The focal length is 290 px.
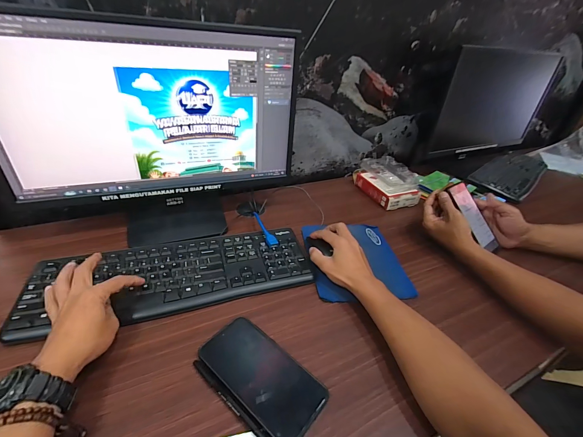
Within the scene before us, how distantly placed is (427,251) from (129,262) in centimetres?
57.1

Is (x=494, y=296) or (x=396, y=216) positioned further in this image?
(x=396, y=216)

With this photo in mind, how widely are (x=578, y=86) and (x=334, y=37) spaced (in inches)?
48.72

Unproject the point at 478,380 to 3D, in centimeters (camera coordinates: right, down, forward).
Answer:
(20.1, 17.5, 31.0)

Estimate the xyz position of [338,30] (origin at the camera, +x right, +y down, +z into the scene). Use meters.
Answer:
(0.108, -0.433, 0.661)

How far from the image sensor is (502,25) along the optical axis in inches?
34.70

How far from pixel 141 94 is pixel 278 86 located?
0.771 feet

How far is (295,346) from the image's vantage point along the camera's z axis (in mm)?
406

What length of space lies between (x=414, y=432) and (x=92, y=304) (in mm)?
406

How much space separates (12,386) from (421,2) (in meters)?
1.01

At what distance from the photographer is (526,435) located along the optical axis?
10.64 inches

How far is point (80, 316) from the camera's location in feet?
1.09

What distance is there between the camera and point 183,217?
0.62m

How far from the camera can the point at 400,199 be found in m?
0.72

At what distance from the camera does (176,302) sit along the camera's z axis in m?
0.43

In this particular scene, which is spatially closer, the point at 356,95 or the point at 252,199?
the point at 252,199

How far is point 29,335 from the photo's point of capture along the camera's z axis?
381 millimetres

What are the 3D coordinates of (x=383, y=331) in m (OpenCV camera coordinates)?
(0.127, 0.156, 0.397)

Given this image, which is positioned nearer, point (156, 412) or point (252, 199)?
point (156, 412)

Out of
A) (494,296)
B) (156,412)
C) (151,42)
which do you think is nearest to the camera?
(156,412)

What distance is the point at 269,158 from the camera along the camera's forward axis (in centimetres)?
61.2

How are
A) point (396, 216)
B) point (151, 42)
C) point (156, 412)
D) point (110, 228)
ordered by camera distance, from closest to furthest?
1. point (156, 412)
2. point (151, 42)
3. point (110, 228)
4. point (396, 216)

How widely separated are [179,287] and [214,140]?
278mm
